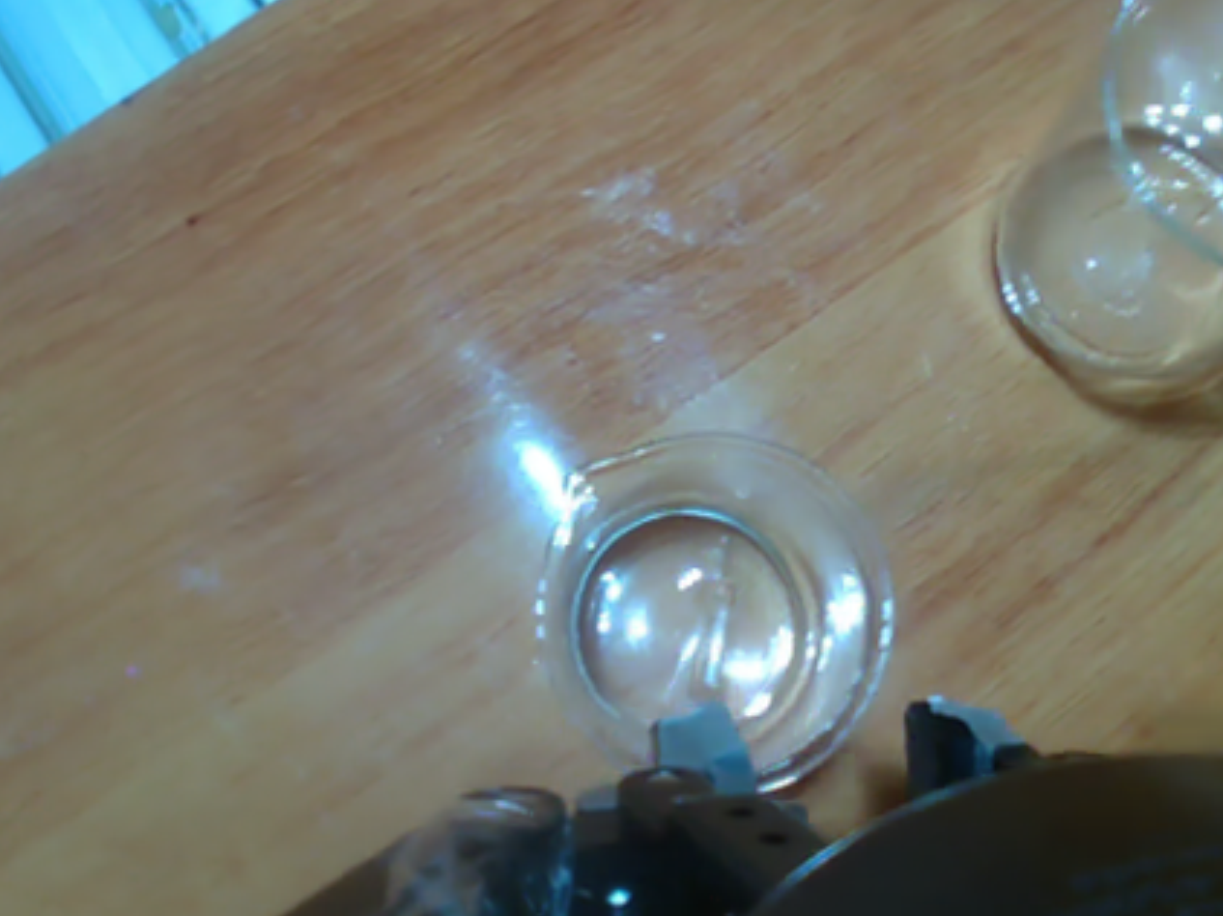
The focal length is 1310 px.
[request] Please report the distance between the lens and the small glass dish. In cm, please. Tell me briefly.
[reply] Approximately 34.7cm.
